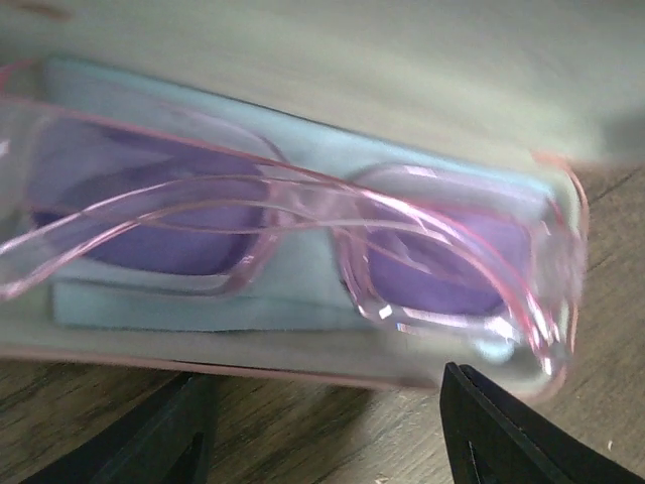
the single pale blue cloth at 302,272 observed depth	11.3 centimetres
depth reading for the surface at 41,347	8.8 centimetres
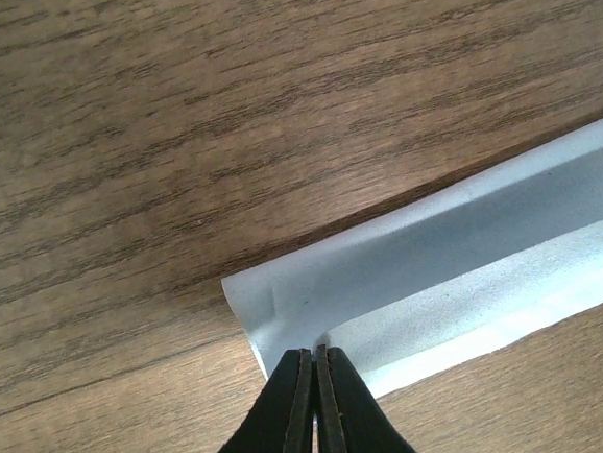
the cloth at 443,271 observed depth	12.1 centimetres
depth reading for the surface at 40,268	11.2 centimetres
